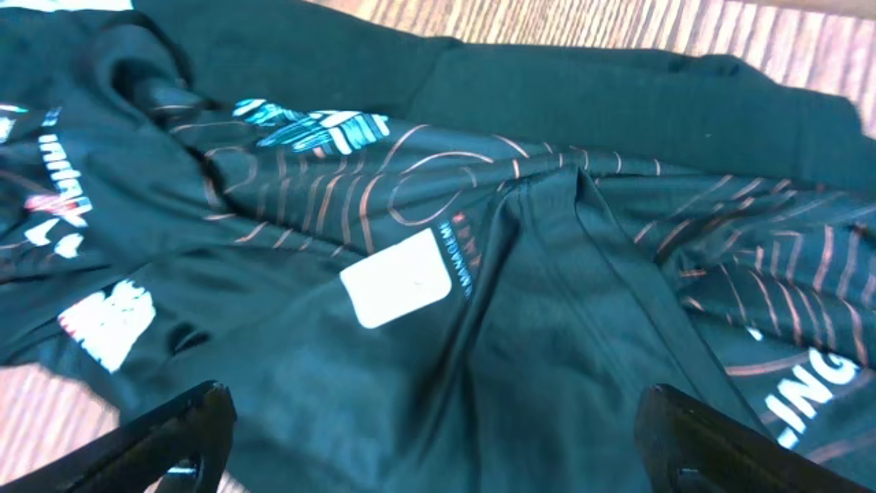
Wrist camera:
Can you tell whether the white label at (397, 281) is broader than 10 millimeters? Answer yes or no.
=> yes
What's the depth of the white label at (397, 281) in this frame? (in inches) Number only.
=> 6.7
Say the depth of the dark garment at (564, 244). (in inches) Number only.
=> 6.3
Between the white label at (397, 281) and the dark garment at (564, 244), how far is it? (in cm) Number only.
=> 6.3
